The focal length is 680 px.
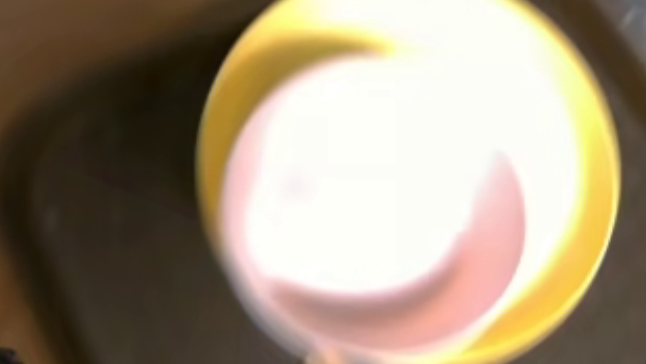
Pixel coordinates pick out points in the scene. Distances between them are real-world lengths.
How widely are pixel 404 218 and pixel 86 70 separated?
0.165m

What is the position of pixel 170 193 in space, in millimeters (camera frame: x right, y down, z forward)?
(-68, 5, 307)

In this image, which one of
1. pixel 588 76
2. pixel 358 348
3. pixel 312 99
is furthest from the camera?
pixel 588 76

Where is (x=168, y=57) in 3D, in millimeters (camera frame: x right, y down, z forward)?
(-74, -60, 324)

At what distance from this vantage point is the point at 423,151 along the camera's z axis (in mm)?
315

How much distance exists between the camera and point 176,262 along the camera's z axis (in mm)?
298

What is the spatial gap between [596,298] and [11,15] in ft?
1.007

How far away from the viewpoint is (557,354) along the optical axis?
29.9 cm

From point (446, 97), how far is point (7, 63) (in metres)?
0.209

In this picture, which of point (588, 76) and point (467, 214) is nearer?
point (467, 214)

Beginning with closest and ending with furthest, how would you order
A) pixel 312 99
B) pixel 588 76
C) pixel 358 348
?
pixel 358 348, pixel 312 99, pixel 588 76

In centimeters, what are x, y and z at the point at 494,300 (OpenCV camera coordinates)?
(7.0, 4.8, 28.0)

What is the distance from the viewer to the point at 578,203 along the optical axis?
309 millimetres

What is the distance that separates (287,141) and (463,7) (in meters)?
0.110

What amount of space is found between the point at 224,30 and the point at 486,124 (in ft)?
0.440

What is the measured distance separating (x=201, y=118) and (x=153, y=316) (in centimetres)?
9.2

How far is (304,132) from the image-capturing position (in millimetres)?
302

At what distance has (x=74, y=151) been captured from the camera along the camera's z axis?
1.016ft

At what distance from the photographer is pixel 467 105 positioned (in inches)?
12.73

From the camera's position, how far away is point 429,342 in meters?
0.277

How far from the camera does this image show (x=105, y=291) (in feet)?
0.962

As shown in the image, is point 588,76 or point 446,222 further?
point 588,76

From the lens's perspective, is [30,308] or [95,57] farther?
[95,57]
